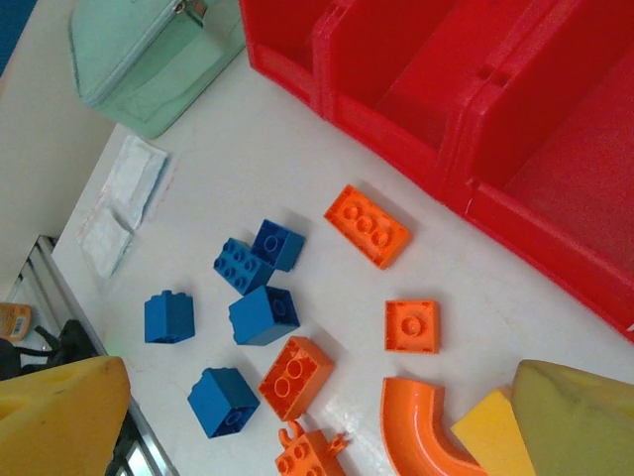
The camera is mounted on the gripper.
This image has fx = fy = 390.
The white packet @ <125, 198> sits 19.1in from the camera.
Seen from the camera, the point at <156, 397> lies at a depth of 14.6in.
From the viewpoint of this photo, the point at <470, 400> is 8.7in away.
